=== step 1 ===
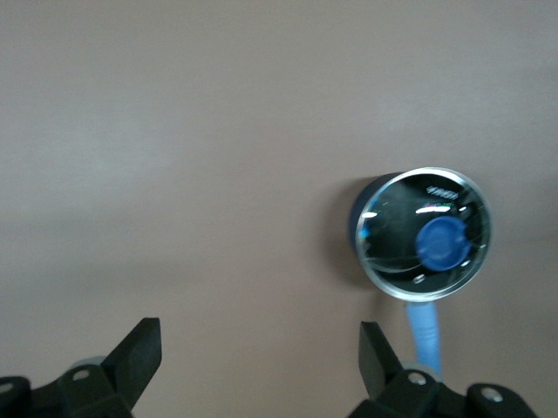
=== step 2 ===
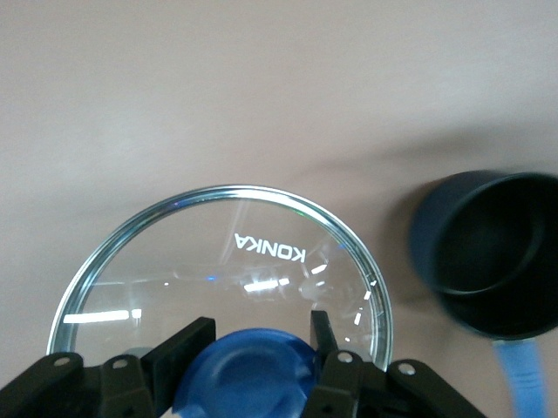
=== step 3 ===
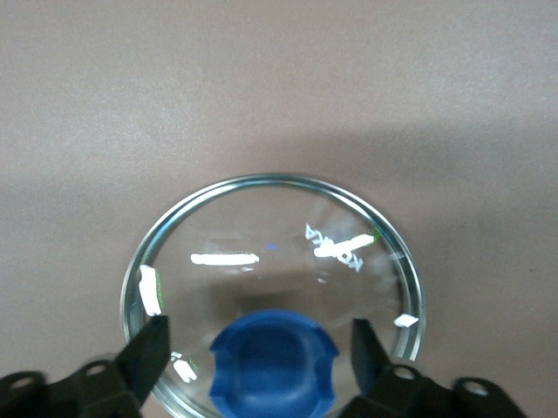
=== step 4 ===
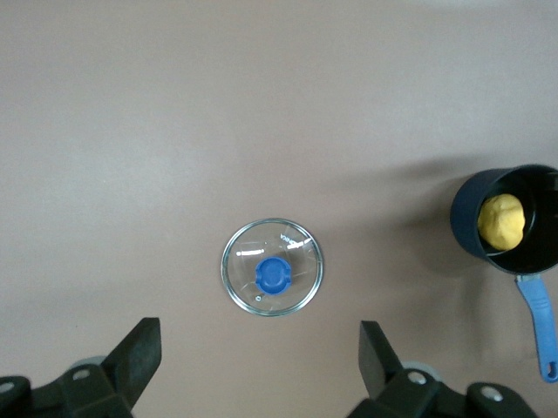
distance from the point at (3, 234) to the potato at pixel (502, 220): 80.6 cm.
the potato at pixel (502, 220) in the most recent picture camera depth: 52.0 cm.
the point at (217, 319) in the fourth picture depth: 58.8 cm.
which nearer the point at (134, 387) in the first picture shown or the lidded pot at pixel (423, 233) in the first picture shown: The point at (134, 387) in the first picture shown.
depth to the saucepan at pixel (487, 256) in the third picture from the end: 39.5 cm.
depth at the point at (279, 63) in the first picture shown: 47.7 cm.
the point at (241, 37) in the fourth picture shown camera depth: 53.9 cm.
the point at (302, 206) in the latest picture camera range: 57.3 cm.
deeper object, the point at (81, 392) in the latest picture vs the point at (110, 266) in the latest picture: The point at (110, 266) in the latest picture.
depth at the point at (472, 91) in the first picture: 48.8 cm.
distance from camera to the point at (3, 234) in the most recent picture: 55.7 cm.
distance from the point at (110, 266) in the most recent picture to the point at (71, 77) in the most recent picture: 31.3 cm.
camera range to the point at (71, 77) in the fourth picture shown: 53.6 cm.
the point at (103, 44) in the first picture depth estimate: 46.9 cm.
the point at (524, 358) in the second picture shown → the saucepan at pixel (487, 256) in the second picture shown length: 11.1 cm.
